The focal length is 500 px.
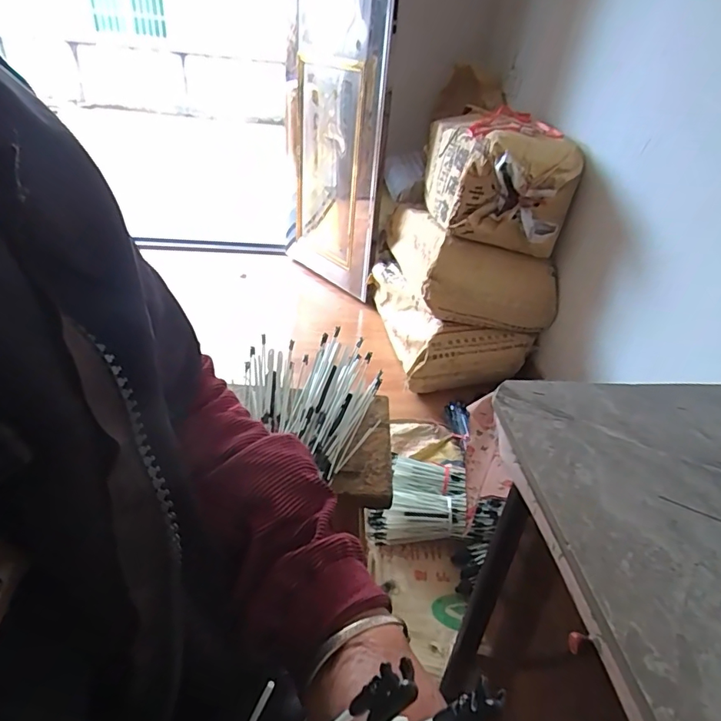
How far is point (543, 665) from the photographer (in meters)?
0.91

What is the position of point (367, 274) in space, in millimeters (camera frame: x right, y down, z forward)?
(33, -390, 2235)

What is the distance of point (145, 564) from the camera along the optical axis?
0.16 meters

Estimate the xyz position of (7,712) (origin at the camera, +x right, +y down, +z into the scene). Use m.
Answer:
(-0.110, 0.109, 0.154)

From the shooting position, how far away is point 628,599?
0.29 meters

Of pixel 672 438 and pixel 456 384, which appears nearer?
pixel 672 438

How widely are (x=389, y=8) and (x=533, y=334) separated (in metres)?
1.23

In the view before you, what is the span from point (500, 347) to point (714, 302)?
0.60m

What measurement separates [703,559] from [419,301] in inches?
58.77

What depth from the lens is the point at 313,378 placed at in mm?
791

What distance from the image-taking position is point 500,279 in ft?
4.90

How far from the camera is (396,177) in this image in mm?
2363

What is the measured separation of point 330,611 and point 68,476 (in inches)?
5.67

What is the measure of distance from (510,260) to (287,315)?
109.9 centimetres

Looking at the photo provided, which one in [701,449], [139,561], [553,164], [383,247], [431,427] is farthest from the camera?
[383,247]

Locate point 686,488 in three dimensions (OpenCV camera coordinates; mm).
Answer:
(248, 97, 376)

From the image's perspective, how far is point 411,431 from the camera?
61.23 inches

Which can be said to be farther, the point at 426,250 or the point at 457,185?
the point at 426,250

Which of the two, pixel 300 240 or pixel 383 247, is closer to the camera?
pixel 383 247

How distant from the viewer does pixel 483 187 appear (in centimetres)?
136.7

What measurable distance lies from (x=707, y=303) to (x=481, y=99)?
121.7 centimetres

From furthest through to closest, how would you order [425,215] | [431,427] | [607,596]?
[425,215]
[431,427]
[607,596]

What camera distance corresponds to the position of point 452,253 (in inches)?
59.07
